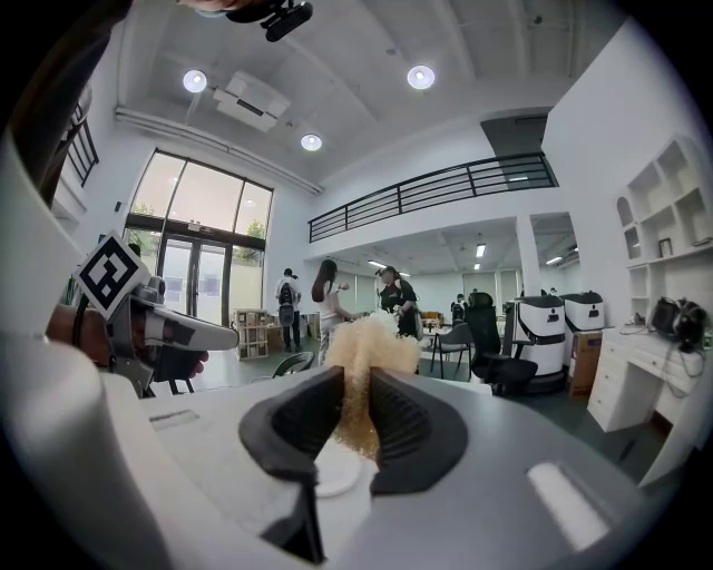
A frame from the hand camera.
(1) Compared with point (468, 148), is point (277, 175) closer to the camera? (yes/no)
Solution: no
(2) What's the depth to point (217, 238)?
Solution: 331cm
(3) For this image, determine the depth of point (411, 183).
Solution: 328cm
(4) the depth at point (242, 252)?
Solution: 385cm
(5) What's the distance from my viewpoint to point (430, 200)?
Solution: 309cm
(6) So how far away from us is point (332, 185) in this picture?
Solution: 475cm
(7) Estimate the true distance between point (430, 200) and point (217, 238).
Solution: 493cm
